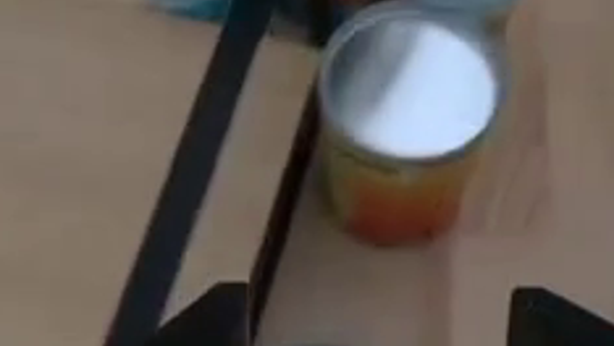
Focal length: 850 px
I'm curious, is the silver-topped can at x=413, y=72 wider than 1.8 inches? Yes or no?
yes
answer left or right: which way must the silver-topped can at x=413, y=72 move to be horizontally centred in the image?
left
